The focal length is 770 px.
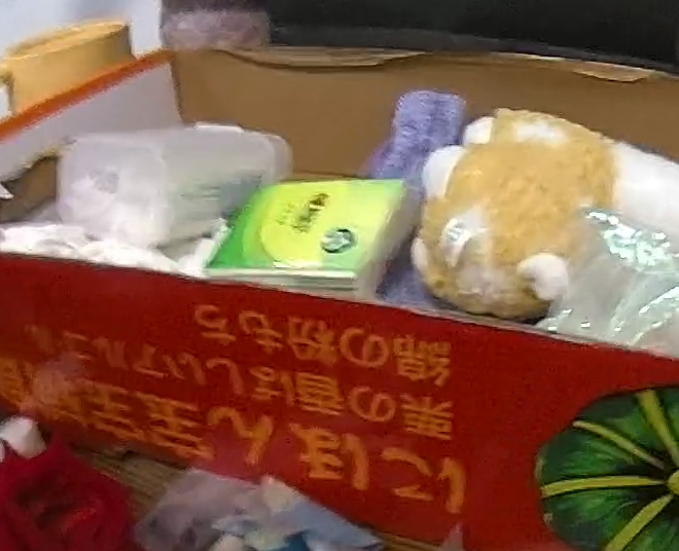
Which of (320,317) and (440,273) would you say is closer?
(320,317)

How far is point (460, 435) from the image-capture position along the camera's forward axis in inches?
6.14

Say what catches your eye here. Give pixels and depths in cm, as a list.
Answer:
- plush toy [525,216]: 22.7 cm

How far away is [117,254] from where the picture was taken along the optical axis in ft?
0.920

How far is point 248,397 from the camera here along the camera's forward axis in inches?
7.00

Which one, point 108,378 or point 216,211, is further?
point 216,211

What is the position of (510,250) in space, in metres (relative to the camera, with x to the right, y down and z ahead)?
(0.050, -0.008, 0.224)

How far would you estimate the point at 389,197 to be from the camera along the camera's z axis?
26.9cm

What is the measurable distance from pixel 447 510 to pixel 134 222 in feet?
0.577

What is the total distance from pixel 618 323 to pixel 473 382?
4.9 centimetres

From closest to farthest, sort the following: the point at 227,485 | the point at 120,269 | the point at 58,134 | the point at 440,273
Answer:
the point at 120,269
the point at 227,485
the point at 440,273
the point at 58,134

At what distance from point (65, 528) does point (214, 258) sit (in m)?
0.147

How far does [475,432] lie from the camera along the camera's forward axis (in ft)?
0.504

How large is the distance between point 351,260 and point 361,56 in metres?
0.161

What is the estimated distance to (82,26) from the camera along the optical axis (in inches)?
21.74

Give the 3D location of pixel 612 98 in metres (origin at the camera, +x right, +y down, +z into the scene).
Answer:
(0.118, -0.084, 0.324)

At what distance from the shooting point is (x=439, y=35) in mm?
438

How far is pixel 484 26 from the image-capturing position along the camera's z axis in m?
0.422
